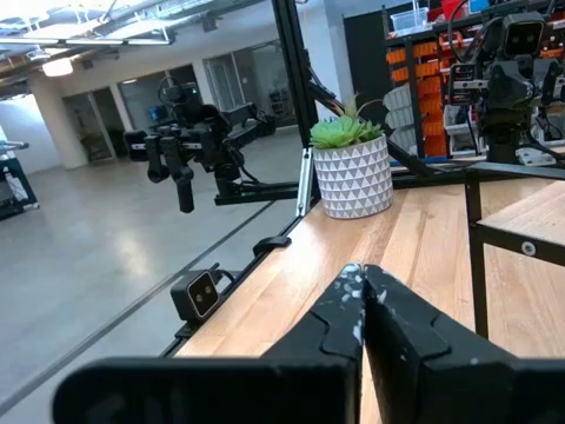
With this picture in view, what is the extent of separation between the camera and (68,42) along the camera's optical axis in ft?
16.252

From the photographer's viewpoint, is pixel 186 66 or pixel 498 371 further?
pixel 186 66

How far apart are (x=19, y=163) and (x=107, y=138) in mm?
1132

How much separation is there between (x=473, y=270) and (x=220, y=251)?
285.5 cm

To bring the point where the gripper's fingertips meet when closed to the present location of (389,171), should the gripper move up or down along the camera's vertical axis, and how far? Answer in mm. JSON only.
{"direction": "up", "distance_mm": 92}

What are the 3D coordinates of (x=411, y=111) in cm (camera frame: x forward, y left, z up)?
(274.6, -96.0, 74.8)

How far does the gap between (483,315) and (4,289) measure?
3.958m

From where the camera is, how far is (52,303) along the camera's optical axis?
9.290ft

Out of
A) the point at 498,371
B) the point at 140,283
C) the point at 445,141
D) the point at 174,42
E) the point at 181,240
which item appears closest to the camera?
the point at 498,371

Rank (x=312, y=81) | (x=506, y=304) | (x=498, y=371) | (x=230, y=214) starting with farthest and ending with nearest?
(x=230, y=214)
(x=312, y=81)
(x=506, y=304)
(x=498, y=371)

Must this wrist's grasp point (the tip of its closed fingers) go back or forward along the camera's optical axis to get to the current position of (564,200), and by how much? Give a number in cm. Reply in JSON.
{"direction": "forward", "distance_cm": 10.0}

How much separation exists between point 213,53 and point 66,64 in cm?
187.1

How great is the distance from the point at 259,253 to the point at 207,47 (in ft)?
16.062

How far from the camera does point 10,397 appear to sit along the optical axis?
1.917 metres

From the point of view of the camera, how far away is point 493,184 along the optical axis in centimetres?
66.0

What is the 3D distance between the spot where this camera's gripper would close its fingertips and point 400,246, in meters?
0.443

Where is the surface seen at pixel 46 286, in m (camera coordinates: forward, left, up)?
(3.142, 1.827, -0.585)

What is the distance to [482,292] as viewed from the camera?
22.4 cm

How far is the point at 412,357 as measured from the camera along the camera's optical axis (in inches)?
2.36

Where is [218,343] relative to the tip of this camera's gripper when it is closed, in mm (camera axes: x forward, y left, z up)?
(312, 90, -123)

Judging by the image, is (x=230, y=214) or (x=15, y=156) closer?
(x=230, y=214)

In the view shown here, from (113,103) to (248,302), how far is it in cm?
546.8

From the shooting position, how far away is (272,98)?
5.086 meters

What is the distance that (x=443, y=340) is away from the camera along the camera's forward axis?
0.197ft

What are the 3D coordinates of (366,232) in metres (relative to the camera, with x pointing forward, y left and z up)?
(0.597, -0.135, -0.033)

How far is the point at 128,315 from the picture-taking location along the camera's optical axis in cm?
240.3

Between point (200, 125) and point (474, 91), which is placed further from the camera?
point (200, 125)
